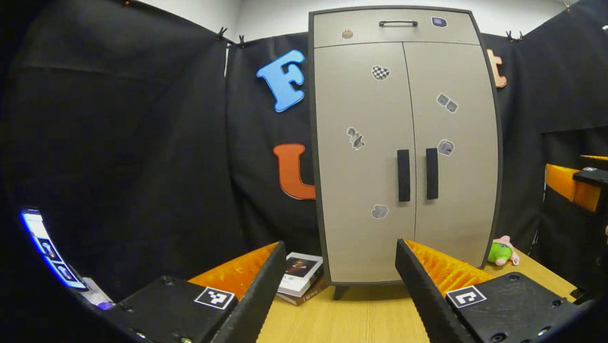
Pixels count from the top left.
What's the distance to the surface at 335,275 from the camera position? Answer: The distance between the lens and the surface at 335,275 is 62.7 cm.
What's the extra depth of the surface at 478,19 beyond the surface at 342,60? Answer: The surface at 478,19 sits deeper in the scene than the surface at 342,60, by 32.0 cm.
How much distance separates the camera from the surface at 249,227? Answer: The distance between the lens and the surface at 249,227 is 116.3 cm.
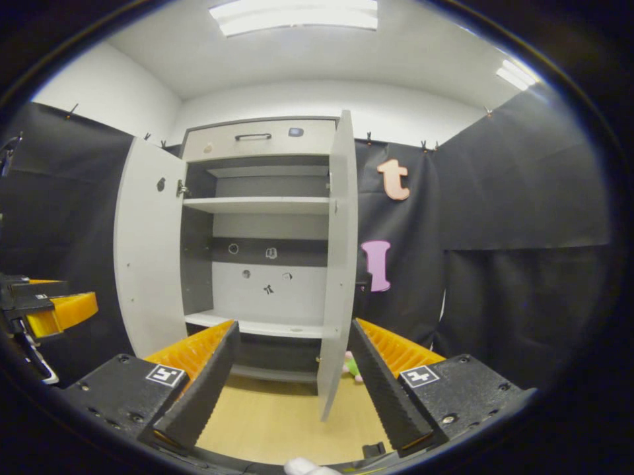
What's the distance to the surface at 170,120 from the camera position? Answer: The distance between the lens and the surface at 170,120 is 137.1 cm.
What's the extra depth of the surface at 392,239 beyond the surface at 290,362? Answer: The surface at 392,239 sits deeper in the scene than the surface at 290,362, by 43.5 cm.
How much distance separates the camera from the surface at 212,156? Answer: The distance between the lens and the surface at 212,156 is 57.1 cm.
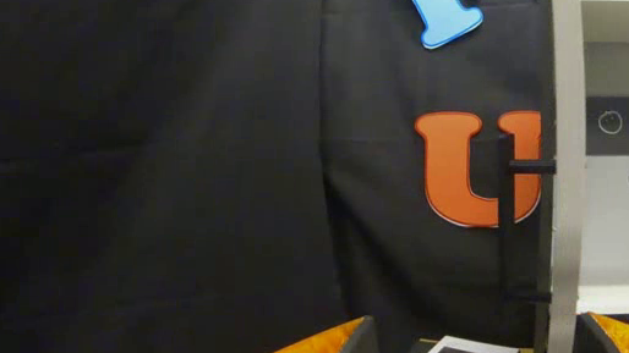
What's the distance to the surface at 305,119 from the camera position? Answer: The distance between the lens and the surface at 305,119 is 94.7 cm.
What's the extra depth of the surface at 371,42 beyond the surface at 165,34? Answer: The surface at 371,42 sits deeper in the scene than the surface at 165,34, by 20.2 cm.
How much distance separates the camera from the surface at 404,109? Answer: The distance between the lens and the surface at 404,109 is 88.6 cm.
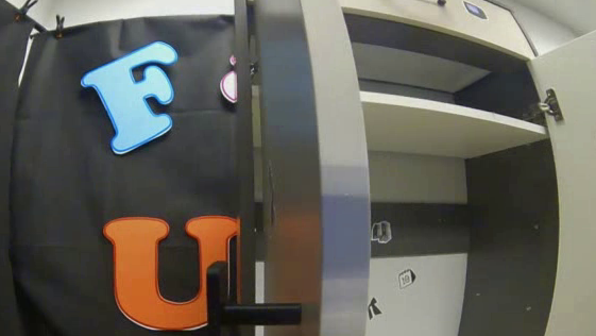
What's the distance to the surface at 116,244 from the camera position? Answer: The distance between the lens and the surface at 116,244 is 66.4 cm.
How much distance separates the camera from the surface at 227,184? Answer: The distance between the lens and the surface at 227,184 is 76.1 cm.
